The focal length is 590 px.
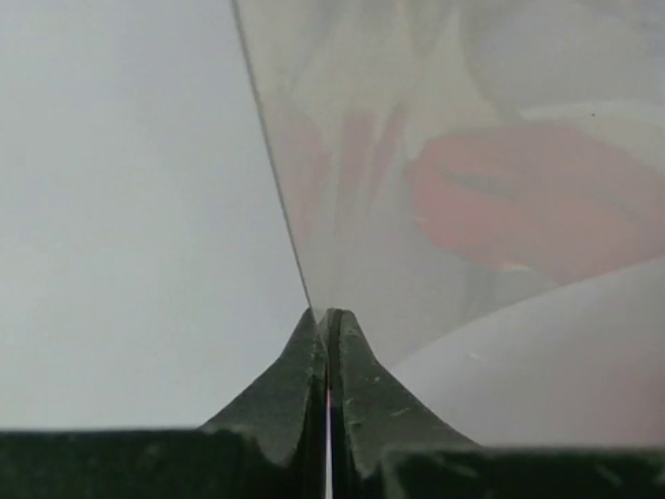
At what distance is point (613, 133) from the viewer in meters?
0.623

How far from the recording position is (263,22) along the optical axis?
0.594 m

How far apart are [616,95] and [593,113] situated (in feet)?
0.105

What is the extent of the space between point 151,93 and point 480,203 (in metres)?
0.354

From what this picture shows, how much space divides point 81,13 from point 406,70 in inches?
12.87

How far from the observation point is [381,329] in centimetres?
63.1

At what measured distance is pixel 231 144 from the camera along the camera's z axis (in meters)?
0.609

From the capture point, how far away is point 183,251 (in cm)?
61.4

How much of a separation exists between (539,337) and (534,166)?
18.6 centimetres

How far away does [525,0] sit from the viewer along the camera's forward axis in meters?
0.616

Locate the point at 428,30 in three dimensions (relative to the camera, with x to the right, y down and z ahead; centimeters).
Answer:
(9.7, -22.1, 59.8)

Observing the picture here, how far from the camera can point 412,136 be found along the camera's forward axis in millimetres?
603

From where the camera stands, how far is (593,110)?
0.624m

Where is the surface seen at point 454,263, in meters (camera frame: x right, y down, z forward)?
(0.127, 0.015, 0.621)

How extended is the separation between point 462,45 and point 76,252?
0.449 m

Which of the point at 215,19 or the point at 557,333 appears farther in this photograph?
the point at 557,333

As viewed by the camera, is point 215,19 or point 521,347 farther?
point 521,347

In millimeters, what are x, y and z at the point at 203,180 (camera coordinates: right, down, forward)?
(-133, -71, 610)

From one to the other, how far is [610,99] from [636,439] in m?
0.378

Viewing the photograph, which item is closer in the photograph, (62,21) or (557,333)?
(62,21)

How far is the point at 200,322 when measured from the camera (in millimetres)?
620
